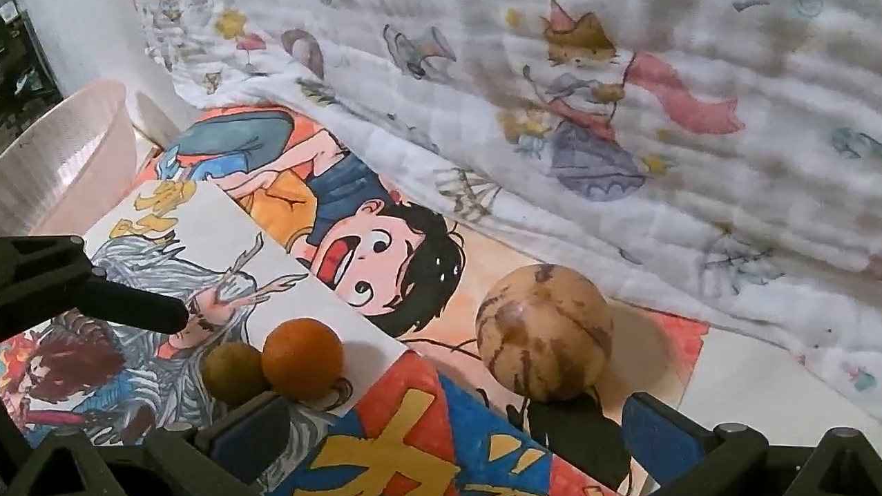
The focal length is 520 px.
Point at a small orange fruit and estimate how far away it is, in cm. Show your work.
Position in the image: (302, 353)
Edge pixels: (302, 318), (302, 401)
Size in pixels = 401 − 318 = 83 px
True size ≈ 3.4 cm
Depth = focal length × true size ÷ size in pixels = 520 × 3.4 ÷ 83 = 21.3 cm
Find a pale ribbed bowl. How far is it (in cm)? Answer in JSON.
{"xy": [52, 172], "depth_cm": 88.2}
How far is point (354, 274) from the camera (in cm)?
24.9
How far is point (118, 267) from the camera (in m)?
0.270
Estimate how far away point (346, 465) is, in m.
0.178
